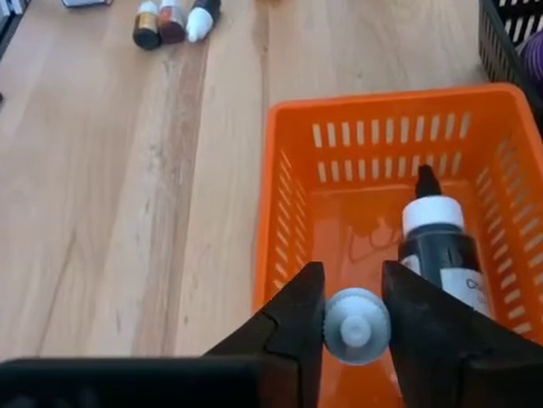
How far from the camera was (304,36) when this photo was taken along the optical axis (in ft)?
0.962

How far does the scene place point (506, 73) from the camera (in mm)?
189

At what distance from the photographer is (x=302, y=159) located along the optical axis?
0.198 metres

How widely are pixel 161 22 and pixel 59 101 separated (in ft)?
0.316

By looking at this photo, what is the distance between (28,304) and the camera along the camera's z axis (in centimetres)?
22.5

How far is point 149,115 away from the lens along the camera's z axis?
0.282 meters

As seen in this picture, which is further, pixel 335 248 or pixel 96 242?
pixel 96 242

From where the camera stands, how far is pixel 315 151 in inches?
7.74

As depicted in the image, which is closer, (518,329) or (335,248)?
(518,329)

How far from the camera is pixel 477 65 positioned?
0.243 metres

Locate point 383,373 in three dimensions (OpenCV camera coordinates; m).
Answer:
(0.050, 0.075, 0.167)

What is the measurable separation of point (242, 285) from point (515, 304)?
0.127 m

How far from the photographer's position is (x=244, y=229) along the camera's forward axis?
0.720ft

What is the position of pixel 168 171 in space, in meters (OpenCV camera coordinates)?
(-0.063, -0.020, 0.253)

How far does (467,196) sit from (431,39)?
132 mm

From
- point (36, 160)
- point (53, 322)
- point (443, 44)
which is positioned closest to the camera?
point (53, 322)

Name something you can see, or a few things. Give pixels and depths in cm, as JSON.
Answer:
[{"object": "orange basket", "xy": [287, 220], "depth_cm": 17.5}, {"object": "dark bottle", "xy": [442, 251], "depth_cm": 15.0}, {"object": "small white-capped shaker", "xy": [356, 327], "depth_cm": 8.5}]

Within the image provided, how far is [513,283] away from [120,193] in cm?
22.2
